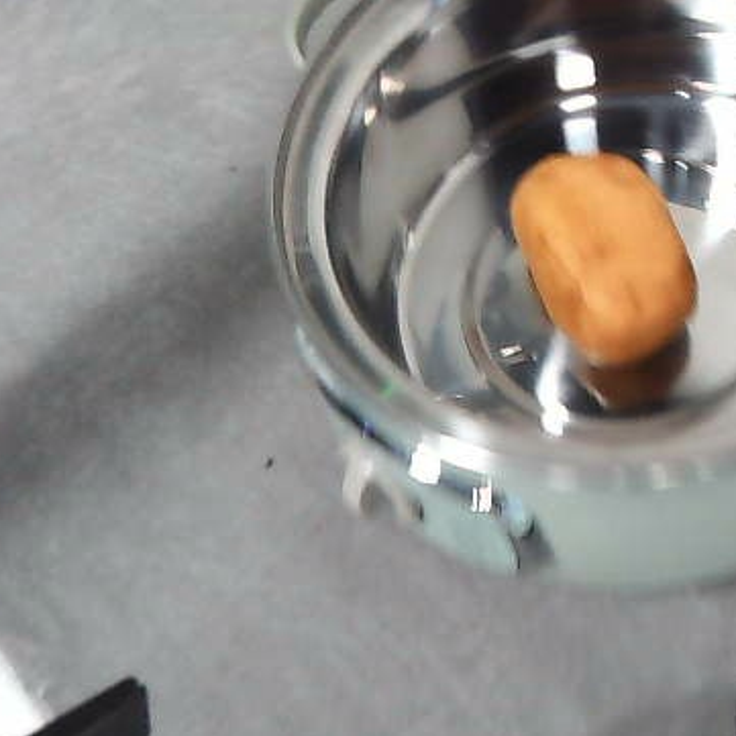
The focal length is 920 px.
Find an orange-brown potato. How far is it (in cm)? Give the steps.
Pixel: (598, 237)
Edge pixels: (562, 155), (648, 353)
Size in the image = sqrt((648 - 562)^2 + (353 - 155)^2) = 216 px
Real size ≈ 8.3 cm
Depth = focal length * real size / size in the image = 920 * 8.3 / 216 = 35.4 cm
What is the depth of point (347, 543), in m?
0.417
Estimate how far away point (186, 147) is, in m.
0.521
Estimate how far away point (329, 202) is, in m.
0.334
